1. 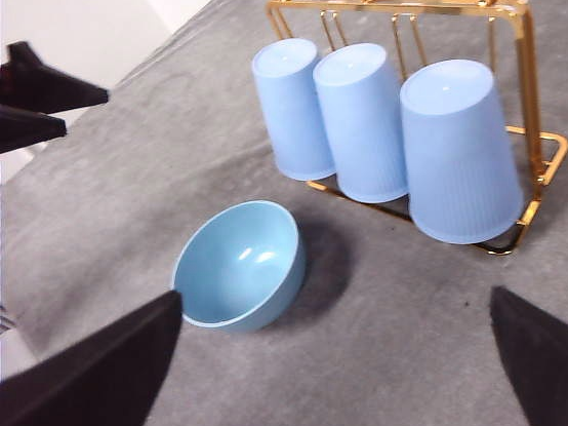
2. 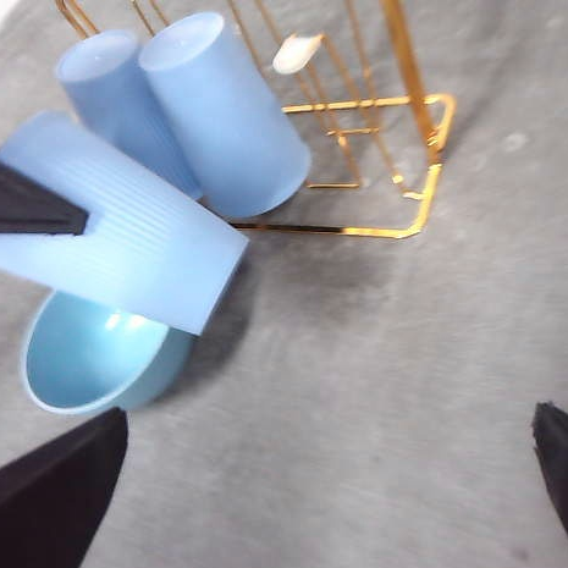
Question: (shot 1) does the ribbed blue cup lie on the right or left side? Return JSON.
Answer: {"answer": "right"}

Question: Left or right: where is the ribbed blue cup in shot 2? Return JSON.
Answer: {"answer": "left"}

